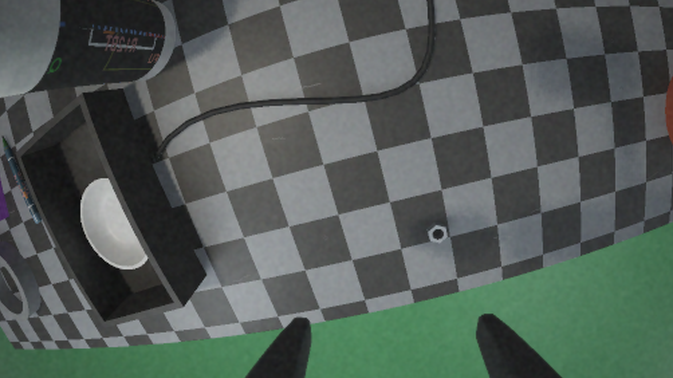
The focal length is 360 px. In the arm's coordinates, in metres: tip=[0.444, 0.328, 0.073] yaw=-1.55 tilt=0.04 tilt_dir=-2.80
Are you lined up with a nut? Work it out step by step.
Nut: pixel (440, 236)
Spot straight below the gripper: (382, 221)
Gap right in the image: about 0.042 m
Gap up in the image: about -0.012 m
Image right, in the arm's axes = (cos(yaw), sin(yaw)) = (cos(-1.55), sin(-1.55)) = (0.021, -1.000)
Image up, in the arm's axes = (-sin(yaw), cos(yaw)) = (1.000, 0.021)
Move = gap right * image right + gap up * image up = 0.042 * (0.021, -1.000) + (-0.012) * (1.000, 0.021) = (-0.011, -0.042) m
Target = tip + move = (0.444, 0.328) + (-0.011, -0.042) = (0.433, 0.286) m
Distance to move = sqrt((-0.011)^2 + (-0.042)^2) = 0.043 m
Lined up (within 0.02 m)? 0.043 >= 0.02, so no
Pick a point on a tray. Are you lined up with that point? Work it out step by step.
Tray: pixel (140, 193)
Spot straight below the gripper: (382, 221)
Gap right in the image: about -0.170 m
Gap up in the image: about 0.034 m
Image right, in the arm's axes = (cos(yaw), sin(yaw)) = (cos(-1.55), sin(-1.55)) = (0.021, -1.000)
Image up, in the arm's axes = (-sin(yaw), cos(yaw)) = (1.000, 0.021)
Move = gap right * image right + gap up * image up = -0.170 * (0.021, -1.000) + 0.034 * (1.000, 0.021) = (0.030, 0.171) m
Target = tip + move = (0.444, 0.328) + (0.030, 0.171) = (0.474, 0.499) m
Distance to move = sqrt(0.030^2 + 0.171^2) = 0.174 m
Lined up (within 0.02 m)? 0.174 >= 0.02, so no
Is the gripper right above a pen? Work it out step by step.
Pen: pixel (20, 182)
Spot straight below the gripper: (382, 221)
Gap right in the image: about -0.353 m
Gap up in the image: about 0.043 m
Image right, in the arm's axes = (cos(yaw), sin(yaw)) = (cos(-1.55), sin(-1.55)) = (0.021, -1.000)
Image up, in the arm's axes = (-sin(yaw), cos(yaw)) = (1.000, 0.021)
Move = gap right * image right + gap up * image up = -0.353 * (0.021, -1.000) + 0.043 * (1.000, 0.021) = (0.036, 0.354) m
Target = tip + move = (0.444, 0.328) + (0.036, 0.354) = (0.480, 0.682) m
Distance to move = sqrt(0.036^2 + 0.354^2) = 0.356 m
Lined up (within 0.02 m)? 0.356 >= 0.02, so no
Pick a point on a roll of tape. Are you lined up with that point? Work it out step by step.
Roll of tape: pixel (20, 276)
Spot straight below the gripper: (382, 221)
Gap right in the image: about -0.395 m
Gap up in the image: about -0.059 m
Image right, in the arm's axes = (cos(yaw), sin(yaw)) = (cos(-1.55), sin(-1.55)) = (0.021, -1.000)
Image up, in the arm's axes = (-sin(yaw), cos(yaw)) = (1.000, 0.021)
Move = gap right * image right + gap up * image up = -0.395 * (0.021, -1.000) + (-0.059) * (1.000, 0.021) = (-0.067, 0.394) m
Target = tip + move = (0.444, 0.328) + (-0.067, 0.394) = (0.377, 0.722) m
Distance to move = sqrt((-0.067)^2 + 0.394^2) = 0.400 m
Lined up (within 0.02 m)? 0.400 >= 0.02, so no
